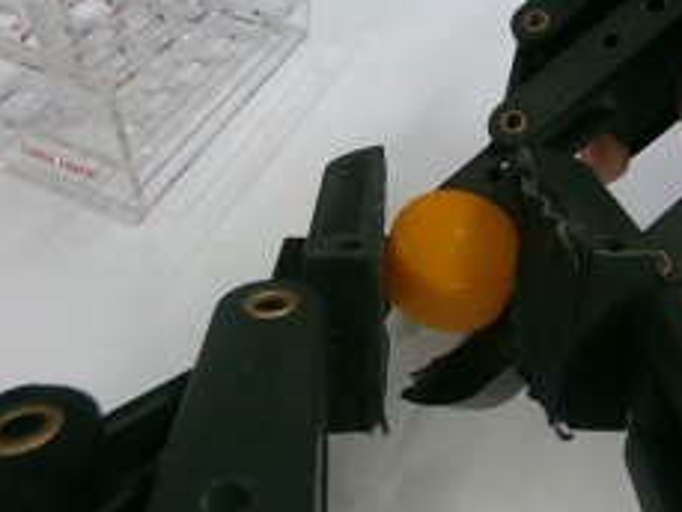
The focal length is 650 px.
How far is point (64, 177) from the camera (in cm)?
27.4
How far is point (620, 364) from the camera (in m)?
0.077
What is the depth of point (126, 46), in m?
0.241
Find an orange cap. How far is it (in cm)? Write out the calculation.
Pixel: (448, 263)
Opposite edges: (452, 192), (452, 331)
Apparent size = 331 - 192 = 139 px
Real size: about 2.1 cm
Depth = focal length * real size / apparent size = 650 * 2.1 / 139 = 9.8 cm
